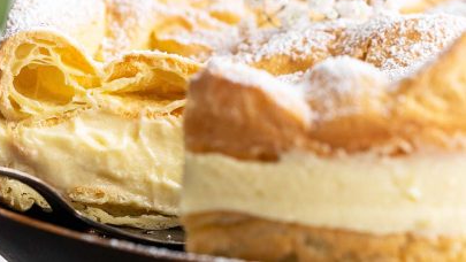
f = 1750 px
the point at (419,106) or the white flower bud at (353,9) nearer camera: the point at (419,106)
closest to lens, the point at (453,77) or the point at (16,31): the point at (453,77)
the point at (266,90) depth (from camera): 0.485m
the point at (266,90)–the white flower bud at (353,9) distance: 0.115m
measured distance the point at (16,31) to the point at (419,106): 0.152m
